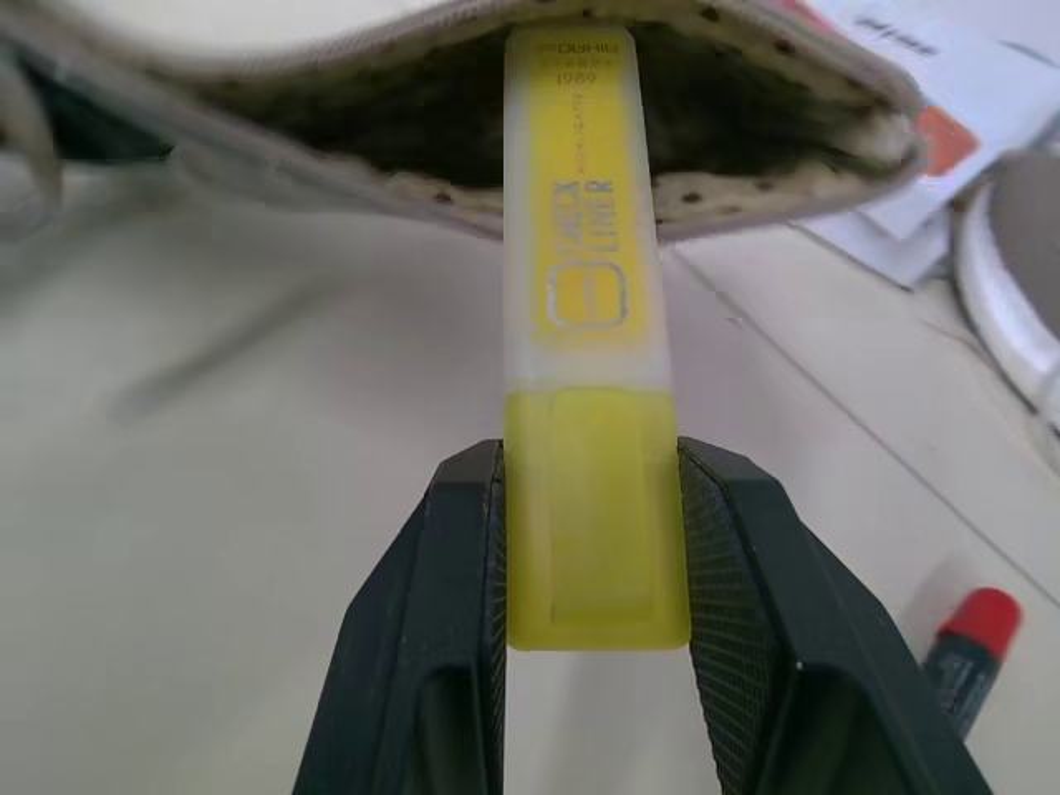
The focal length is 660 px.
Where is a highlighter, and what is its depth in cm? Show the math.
Position in the image: (583, 356)
Edges: (504, 339), (666, 335)
Span in pixels = sqrt((666 - 504)**2 + (339 - 335)**2) = 162 px
Actual span ~ 2.4 cm
Distance from the camera = focal length * actual span / span in pixels = 660 * 2.4 / 162 = 9.8 cm
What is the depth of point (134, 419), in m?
0.168
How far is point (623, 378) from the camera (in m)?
0.094
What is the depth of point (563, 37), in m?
0.116
